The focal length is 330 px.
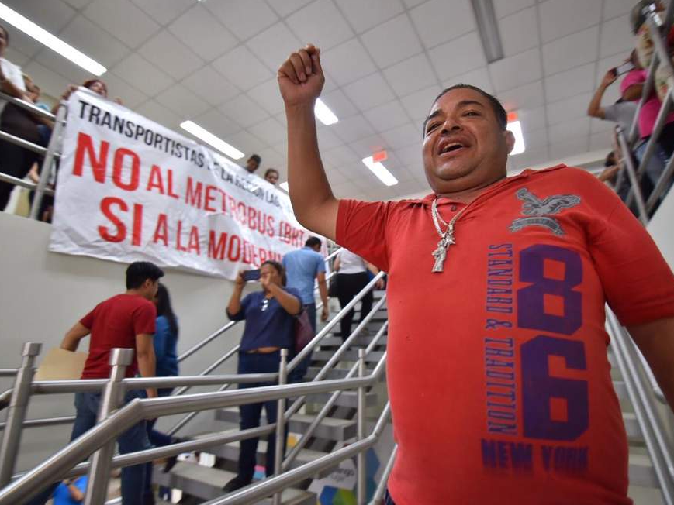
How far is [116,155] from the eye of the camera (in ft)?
8.46

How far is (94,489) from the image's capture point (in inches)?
26.0

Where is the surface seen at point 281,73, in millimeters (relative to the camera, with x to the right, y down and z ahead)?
(-140, -455, 830)

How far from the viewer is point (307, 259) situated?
318cm

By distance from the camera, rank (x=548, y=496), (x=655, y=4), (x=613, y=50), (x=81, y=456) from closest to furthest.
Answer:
(x=548, y=496) → (x=81, y=456) → (x=655, y=4) → (x=613, y=50)

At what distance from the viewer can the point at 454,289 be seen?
23.1 inches

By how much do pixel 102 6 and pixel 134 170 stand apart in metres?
2.33

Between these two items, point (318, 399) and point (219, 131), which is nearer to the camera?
point (318, 399)

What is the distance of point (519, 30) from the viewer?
3.62m

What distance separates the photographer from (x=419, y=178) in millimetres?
7095

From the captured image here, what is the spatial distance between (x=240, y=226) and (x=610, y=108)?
124 inches

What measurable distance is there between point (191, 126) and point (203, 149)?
2752mm

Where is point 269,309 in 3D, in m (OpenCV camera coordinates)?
(-0.48, 0.41, 2.38)

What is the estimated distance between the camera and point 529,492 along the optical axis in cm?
46

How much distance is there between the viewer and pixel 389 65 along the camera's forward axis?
4169 mm

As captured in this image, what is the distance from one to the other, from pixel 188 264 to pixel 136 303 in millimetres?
1085

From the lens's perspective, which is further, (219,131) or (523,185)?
(219,131)

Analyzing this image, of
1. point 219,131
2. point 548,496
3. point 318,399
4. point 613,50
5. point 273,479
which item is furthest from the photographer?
point 219,131

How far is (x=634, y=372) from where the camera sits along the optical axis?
1.57 meters

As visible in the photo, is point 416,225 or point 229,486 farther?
point 229,486

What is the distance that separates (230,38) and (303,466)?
435 cm

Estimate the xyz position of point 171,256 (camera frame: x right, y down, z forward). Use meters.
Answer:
(-1.37, 0.03, 2.77)

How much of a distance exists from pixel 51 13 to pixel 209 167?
2.68m
